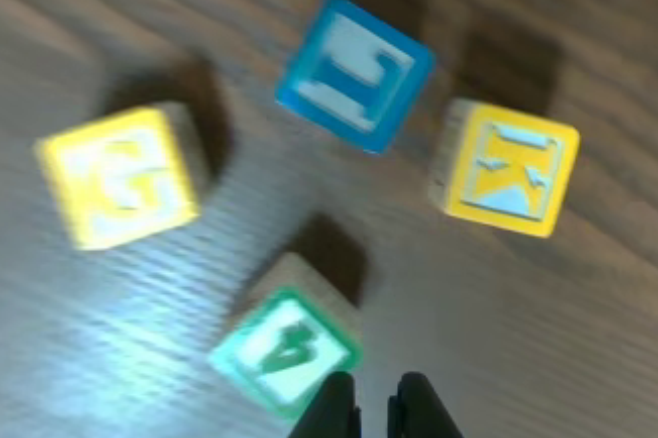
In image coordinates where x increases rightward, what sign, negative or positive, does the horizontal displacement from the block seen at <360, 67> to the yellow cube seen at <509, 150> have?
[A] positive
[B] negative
A
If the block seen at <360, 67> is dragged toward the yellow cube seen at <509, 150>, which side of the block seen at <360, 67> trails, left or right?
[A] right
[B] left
B
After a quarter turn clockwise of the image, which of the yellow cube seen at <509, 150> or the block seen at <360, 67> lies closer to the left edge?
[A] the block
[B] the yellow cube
B
